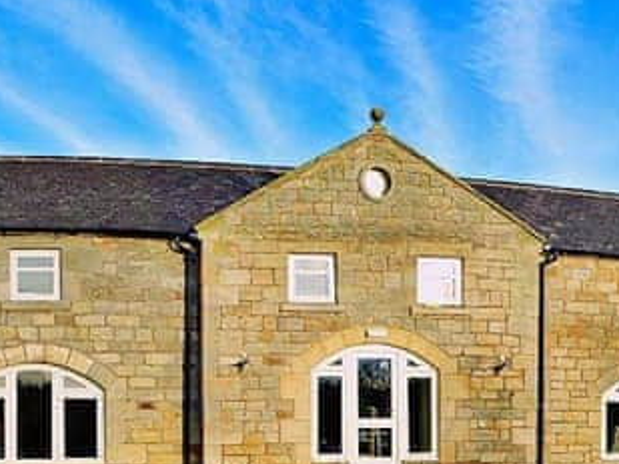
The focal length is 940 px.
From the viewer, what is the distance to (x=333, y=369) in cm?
1864

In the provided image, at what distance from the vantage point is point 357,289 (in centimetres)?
1886

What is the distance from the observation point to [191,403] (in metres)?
18.4

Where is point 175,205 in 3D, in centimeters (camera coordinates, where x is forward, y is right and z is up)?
(2016, -287, 57)

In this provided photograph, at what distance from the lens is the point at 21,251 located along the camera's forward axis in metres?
18.5

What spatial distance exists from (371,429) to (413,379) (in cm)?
134

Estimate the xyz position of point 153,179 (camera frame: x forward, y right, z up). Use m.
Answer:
(21.54, -3.56, 1.19)

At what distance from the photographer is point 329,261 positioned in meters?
19.0

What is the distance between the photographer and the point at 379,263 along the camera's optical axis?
19.0 m

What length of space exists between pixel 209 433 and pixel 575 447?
8.21 m

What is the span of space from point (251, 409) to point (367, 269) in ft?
11.9

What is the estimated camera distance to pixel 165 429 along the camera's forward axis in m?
18.3

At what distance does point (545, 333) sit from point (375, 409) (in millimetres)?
4399

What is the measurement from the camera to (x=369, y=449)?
18610mm

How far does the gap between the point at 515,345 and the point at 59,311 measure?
30.4ft

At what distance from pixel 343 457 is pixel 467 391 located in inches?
114

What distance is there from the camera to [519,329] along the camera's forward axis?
19.5 m

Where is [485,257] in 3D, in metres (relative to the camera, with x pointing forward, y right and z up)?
(19.54, 3.62, -0.53)
